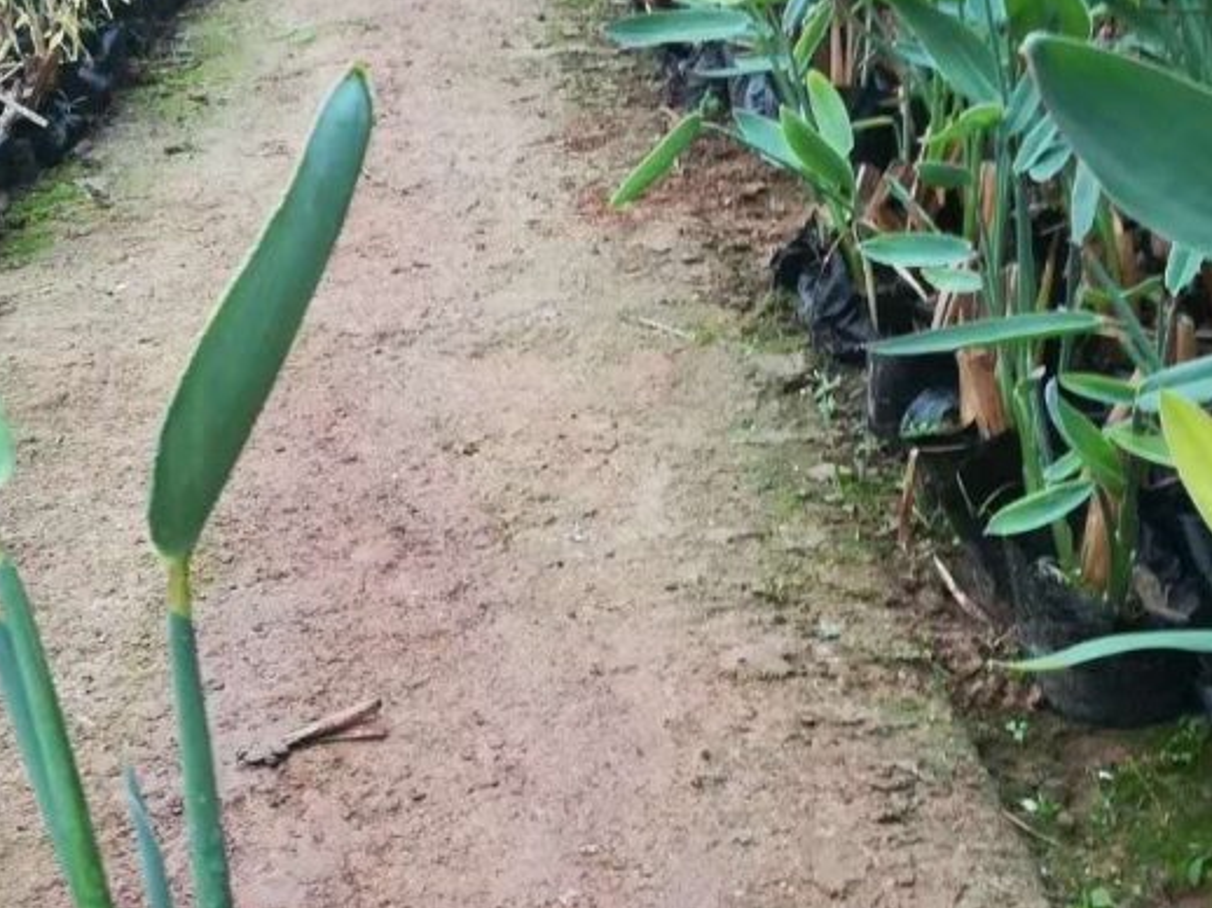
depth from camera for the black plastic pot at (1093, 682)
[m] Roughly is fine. 1.39 m
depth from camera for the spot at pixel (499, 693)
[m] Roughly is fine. 1.50 m
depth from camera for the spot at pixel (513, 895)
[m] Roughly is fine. 1.32 m
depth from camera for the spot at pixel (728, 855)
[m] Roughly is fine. 1.33 m
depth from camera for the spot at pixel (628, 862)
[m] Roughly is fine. 1.34 m
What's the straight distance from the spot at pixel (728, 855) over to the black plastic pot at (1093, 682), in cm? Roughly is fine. 25 cm
